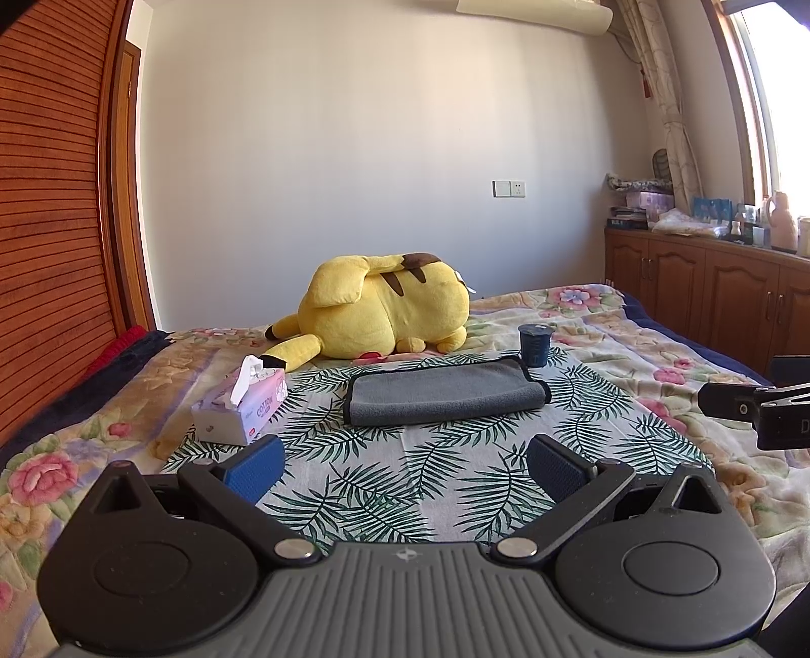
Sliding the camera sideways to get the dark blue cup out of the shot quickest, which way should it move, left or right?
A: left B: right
A
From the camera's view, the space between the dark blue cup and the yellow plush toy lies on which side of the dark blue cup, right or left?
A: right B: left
B
